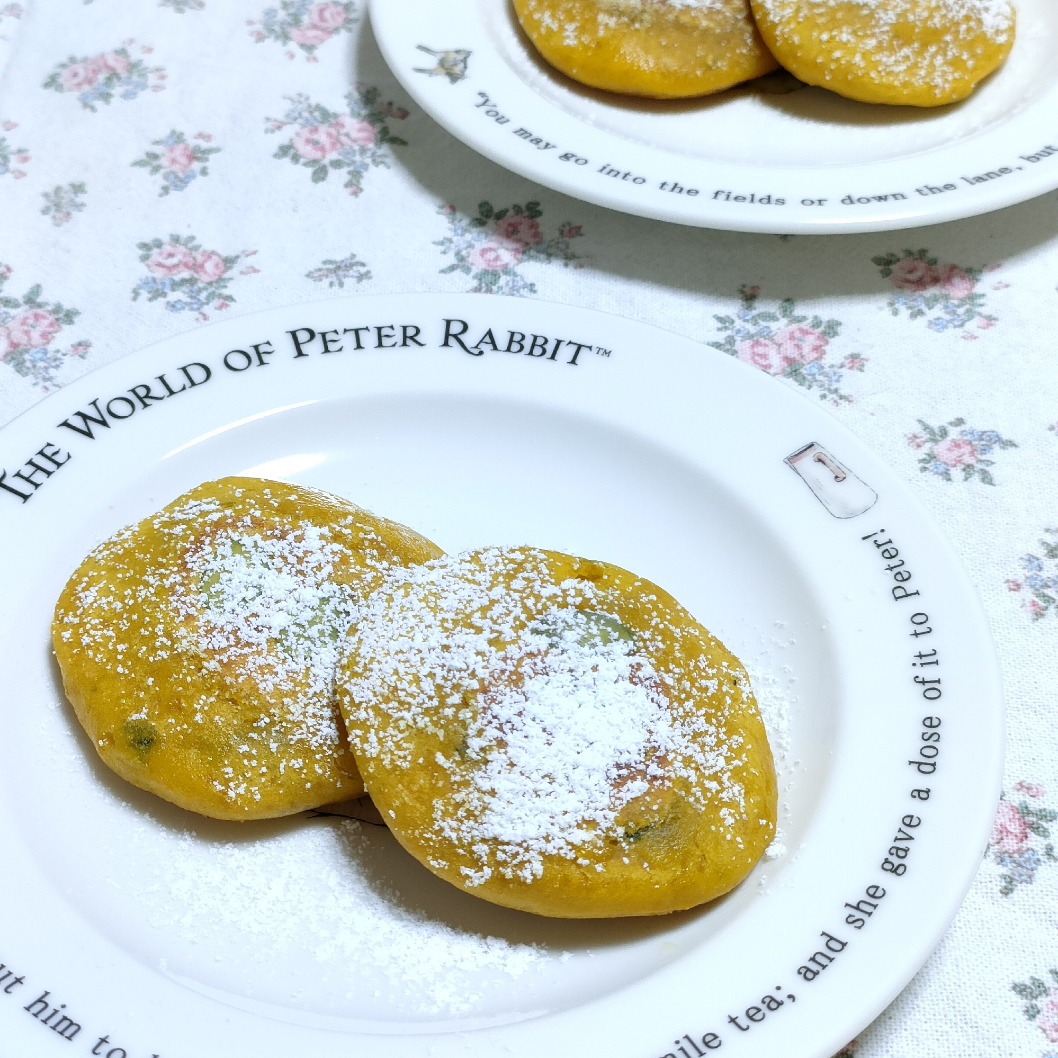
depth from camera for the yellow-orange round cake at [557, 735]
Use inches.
10.4
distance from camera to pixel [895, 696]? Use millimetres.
279
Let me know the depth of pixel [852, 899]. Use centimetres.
25.6
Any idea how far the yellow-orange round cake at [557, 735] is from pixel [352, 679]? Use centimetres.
3.6
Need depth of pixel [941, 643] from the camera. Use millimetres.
283
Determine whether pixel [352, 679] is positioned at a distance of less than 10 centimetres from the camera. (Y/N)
N
